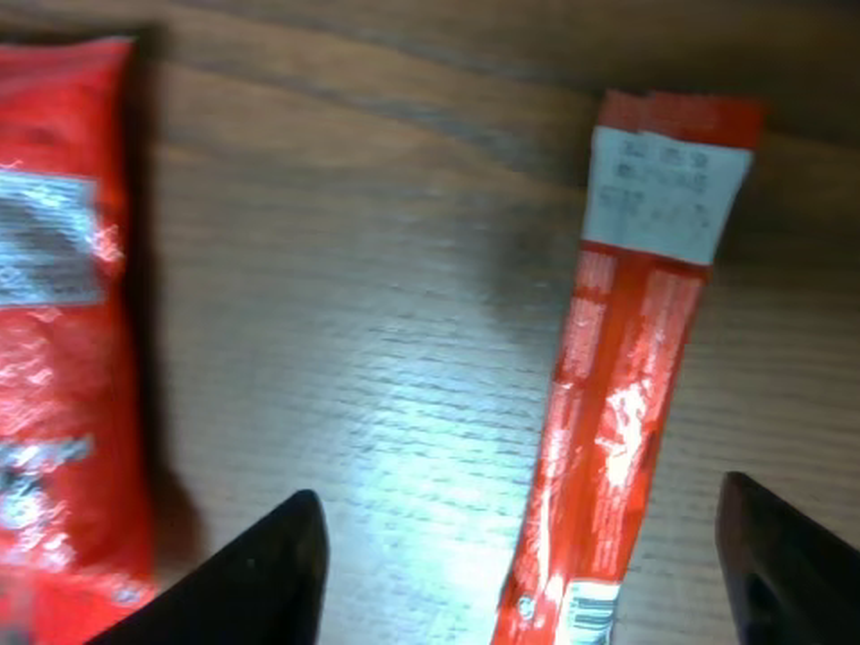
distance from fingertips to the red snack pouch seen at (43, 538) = 12.4 centimetres
